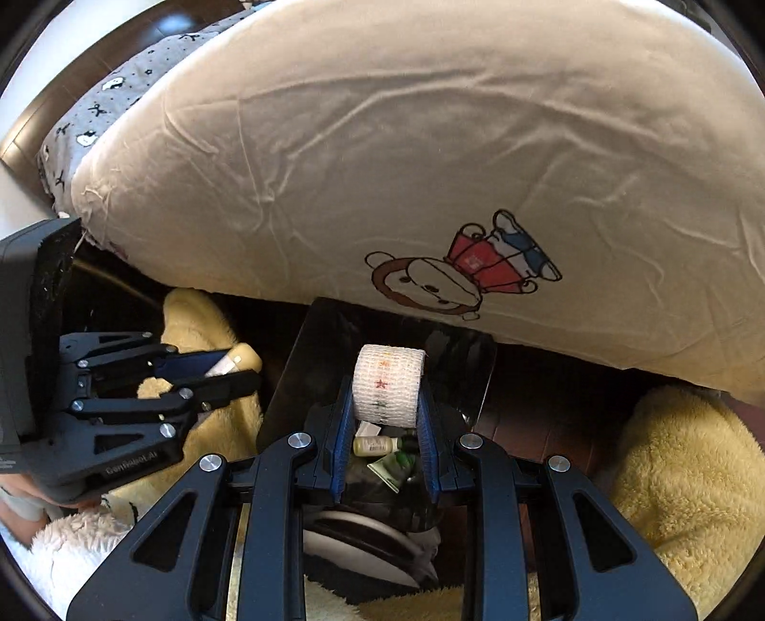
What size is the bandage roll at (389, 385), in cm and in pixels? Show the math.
Actual span ≈ 2.5 cm
Endpoints: (352, 381), (418, 389)
Span in pixels = √((418 - 352)² + (389 - 381)²) = 66 px
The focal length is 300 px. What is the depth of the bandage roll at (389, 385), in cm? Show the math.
Depth = focal length × actual span / span in pixels = 300 × 2.5 / 66 = 11.4 cm
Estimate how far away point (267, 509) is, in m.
0.05
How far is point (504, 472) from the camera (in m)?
0.06
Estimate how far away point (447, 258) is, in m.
0.15
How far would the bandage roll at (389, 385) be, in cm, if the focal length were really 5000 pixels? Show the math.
Depth = focal length × actual span / span in pixels = 5000 × 2.5 / 66 = 189.4 cm
